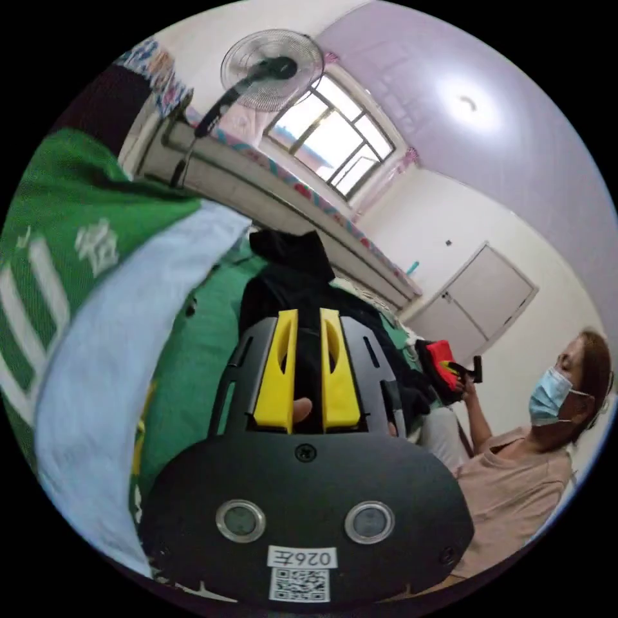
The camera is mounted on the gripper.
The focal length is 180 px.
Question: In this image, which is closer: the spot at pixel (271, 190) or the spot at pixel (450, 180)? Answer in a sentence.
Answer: Of the two, the spot at pixel (271, 190) and the spot at pixel (450, 180), the one nearest the camera is the spot at pixel (271, 190).

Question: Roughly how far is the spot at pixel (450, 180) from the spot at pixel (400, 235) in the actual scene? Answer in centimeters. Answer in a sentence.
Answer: distance from the spot at pixel (450, 180) to the spot at pixel (400, 235) is roughly 192 centimeters

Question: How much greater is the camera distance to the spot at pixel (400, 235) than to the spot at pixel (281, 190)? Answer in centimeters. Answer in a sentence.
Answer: Compared with the spot at pixel (281, 190), the spot at pixel (400, 235) is farther from the lens by 227 centimeters.

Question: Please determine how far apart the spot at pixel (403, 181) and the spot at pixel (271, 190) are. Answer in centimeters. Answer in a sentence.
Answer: Measured point to point, the spot at pixel (403, 181) and the spot at pixel (271, 190) are 436 centimeters apart.

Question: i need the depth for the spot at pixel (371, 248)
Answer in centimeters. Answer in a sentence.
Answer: The spot at pixel (371, 248) is at a depth of 187 centimeters.

